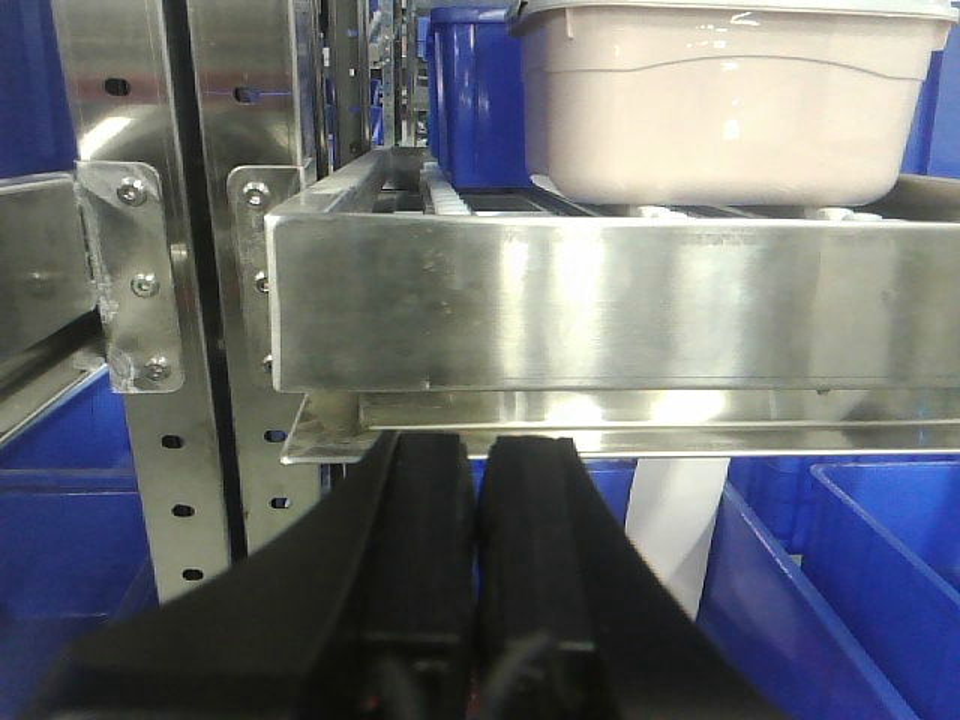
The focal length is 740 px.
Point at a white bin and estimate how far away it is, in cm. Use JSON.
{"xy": [708, 101], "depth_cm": 50.8}
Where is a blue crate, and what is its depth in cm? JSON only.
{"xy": [765, 615], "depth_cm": 80.3}
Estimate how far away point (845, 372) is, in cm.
30.9
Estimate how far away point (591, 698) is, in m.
0.063
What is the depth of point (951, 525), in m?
0.903
